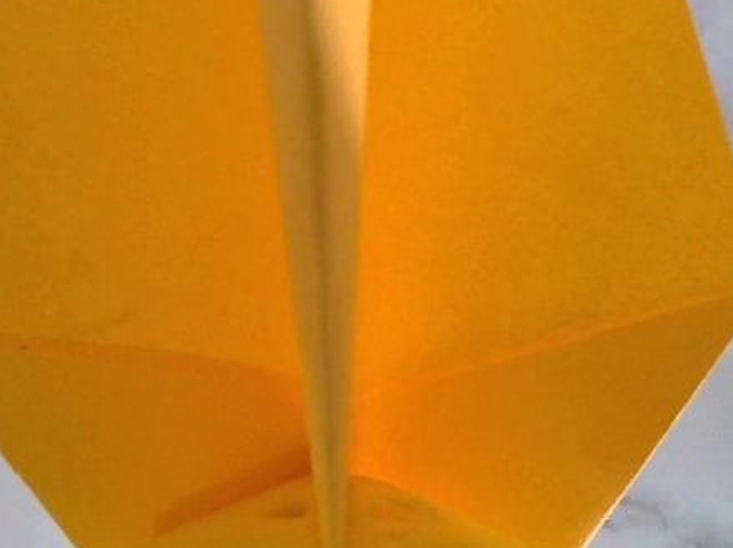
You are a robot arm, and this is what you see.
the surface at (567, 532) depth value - 4 inches.
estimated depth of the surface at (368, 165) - 3 inches.
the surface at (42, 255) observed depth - 3 inches.
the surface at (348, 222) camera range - 3 inches.
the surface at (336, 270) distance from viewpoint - 3 inches.
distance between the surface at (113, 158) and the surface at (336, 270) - 1 inch.
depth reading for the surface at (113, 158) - 3 inches.
